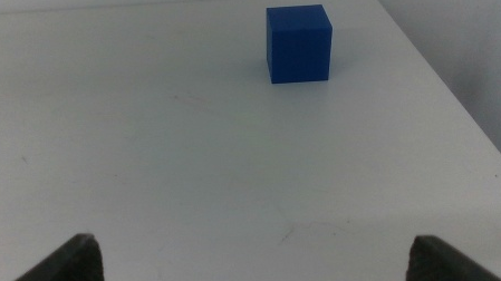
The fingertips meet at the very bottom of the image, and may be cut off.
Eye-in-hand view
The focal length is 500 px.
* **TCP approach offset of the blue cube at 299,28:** 32.7 centimeters
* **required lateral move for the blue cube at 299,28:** Right
